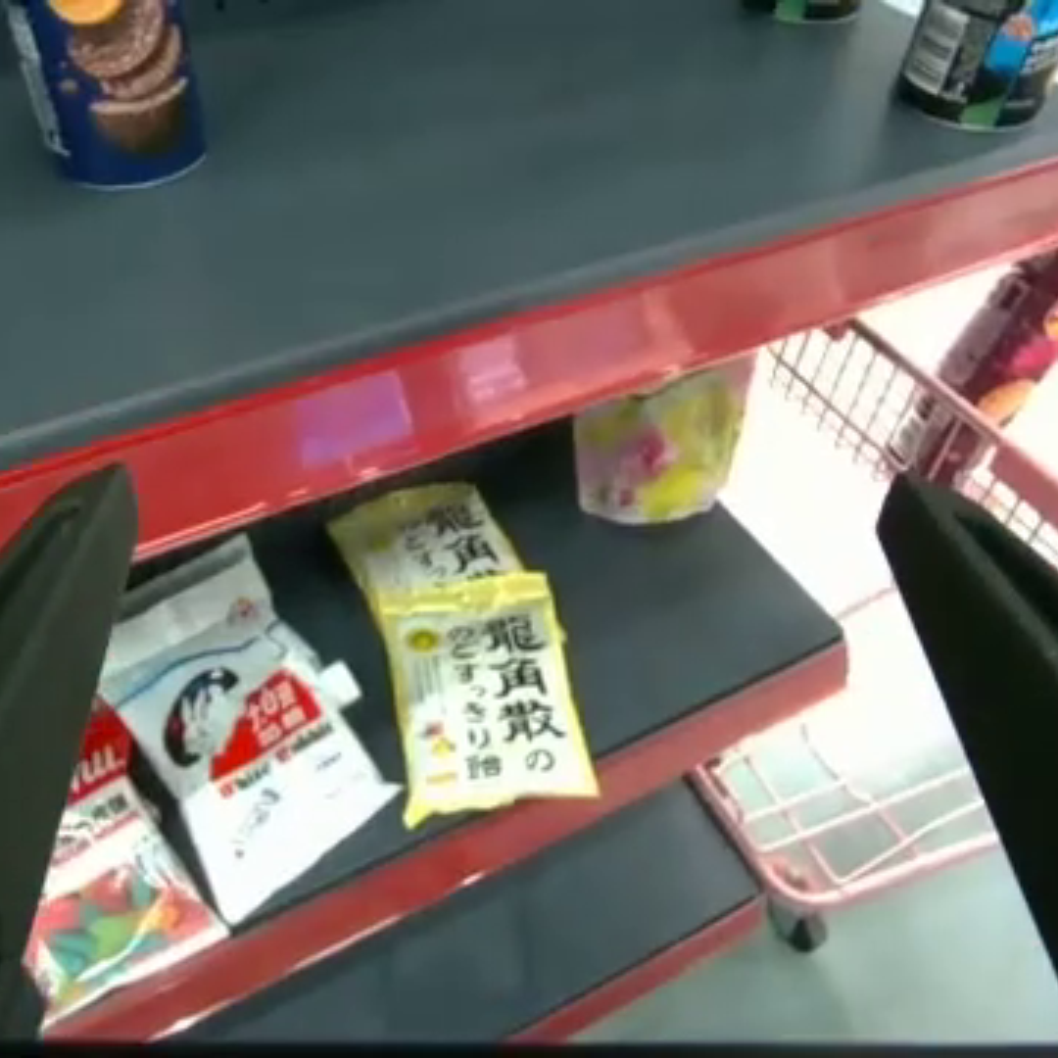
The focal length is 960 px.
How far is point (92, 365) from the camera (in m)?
0.32
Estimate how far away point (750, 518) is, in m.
0.88
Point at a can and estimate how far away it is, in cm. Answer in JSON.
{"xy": [988, 45], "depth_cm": 42.1}
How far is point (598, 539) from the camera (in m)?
0.82
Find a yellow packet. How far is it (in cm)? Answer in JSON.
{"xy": [492, 736], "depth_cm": 67.1}
